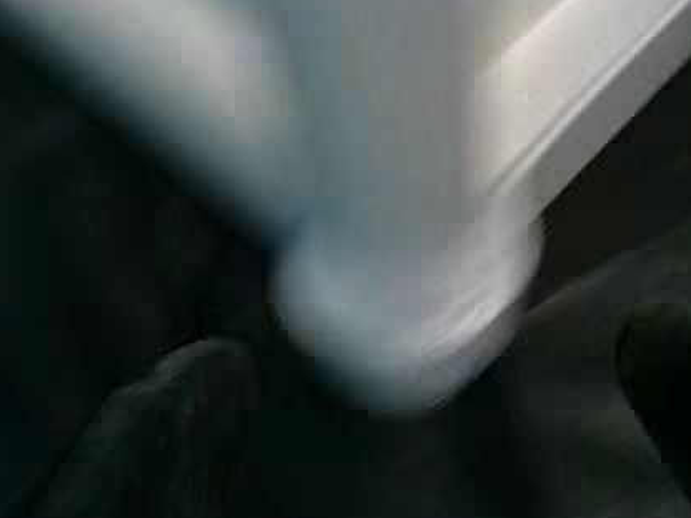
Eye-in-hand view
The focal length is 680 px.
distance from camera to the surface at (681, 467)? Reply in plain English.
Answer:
From where the picture was taken, the surface at (681, 467) is about 3 inches away.
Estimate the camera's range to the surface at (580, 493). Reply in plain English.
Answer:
The distance from the camera to the surface at (580, 493) comes out to 5 inches.
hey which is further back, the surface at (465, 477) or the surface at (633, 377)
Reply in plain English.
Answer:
Between the surface at (465, 477) and the surface at (633, 377), the object deeper in the scene is the surface at (465, 477).
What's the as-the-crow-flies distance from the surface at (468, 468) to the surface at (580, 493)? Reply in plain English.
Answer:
The segment joining the surface at (468, 468) and the surface at (580, 493) has a length of 1 inch.
